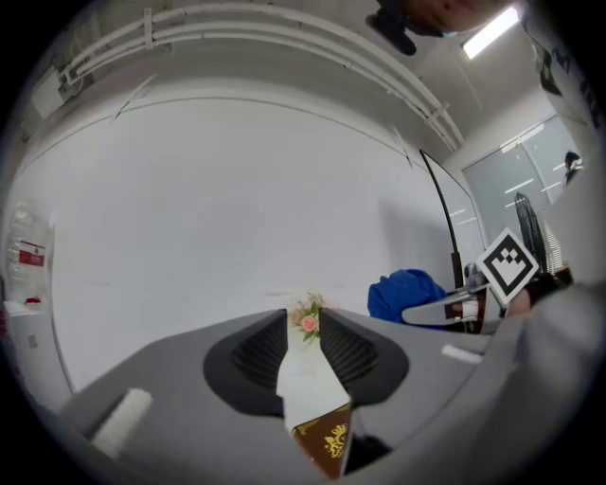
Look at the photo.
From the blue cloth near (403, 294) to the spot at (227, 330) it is 21.8cm.
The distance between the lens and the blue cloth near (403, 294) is 17.5cm.
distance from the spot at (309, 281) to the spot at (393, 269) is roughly 47.1cm
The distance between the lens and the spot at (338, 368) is 8.1cm.
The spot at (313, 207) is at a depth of 59.4cm.
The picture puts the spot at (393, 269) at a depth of 66.2cm.
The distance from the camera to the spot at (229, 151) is 53.5cm.
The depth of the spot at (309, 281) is 50.6cm.
